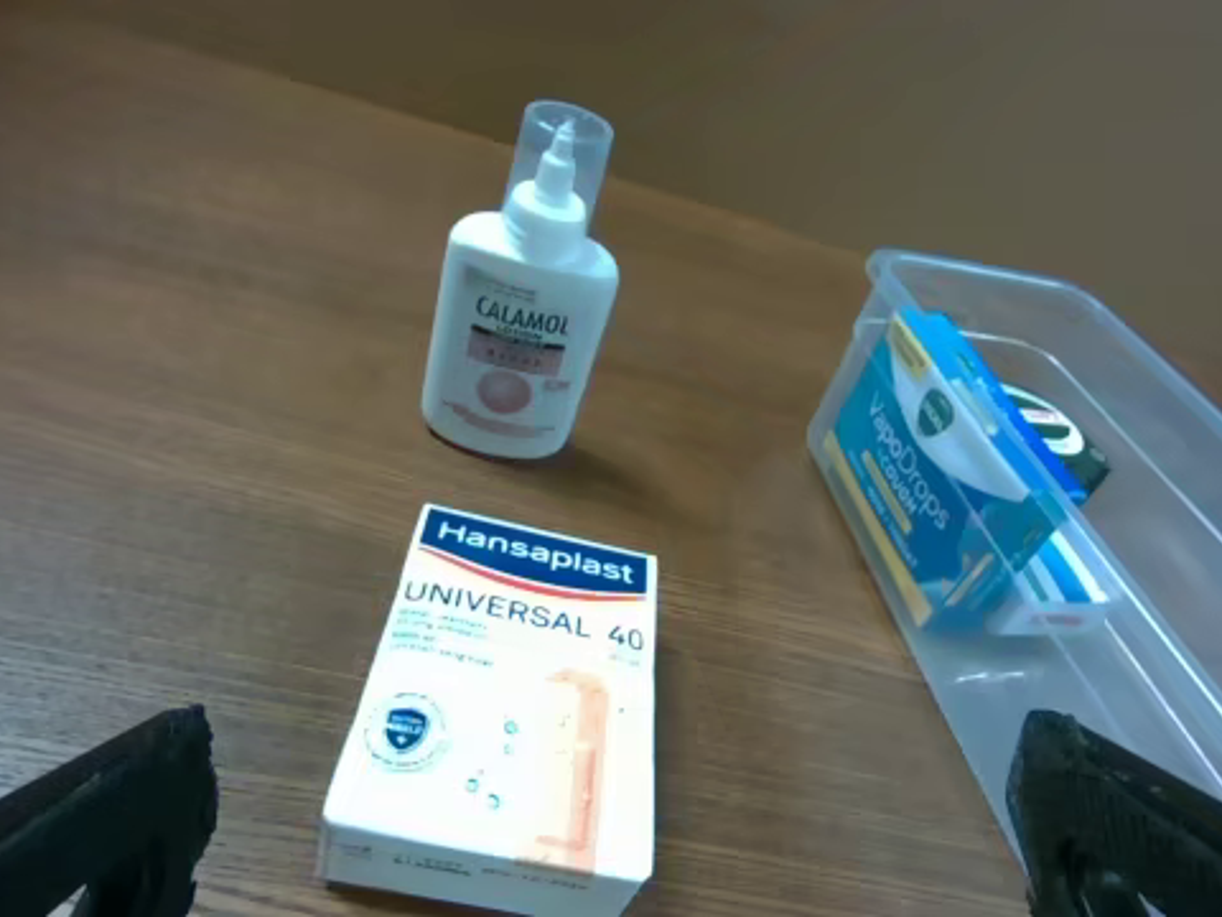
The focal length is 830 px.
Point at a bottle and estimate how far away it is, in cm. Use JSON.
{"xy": [528, 276], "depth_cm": 28.7}
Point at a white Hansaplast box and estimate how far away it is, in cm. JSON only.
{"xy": [490, 811], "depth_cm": 20.3}
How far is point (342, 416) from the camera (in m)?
0.34
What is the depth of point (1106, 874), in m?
0.08
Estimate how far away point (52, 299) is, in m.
0.34
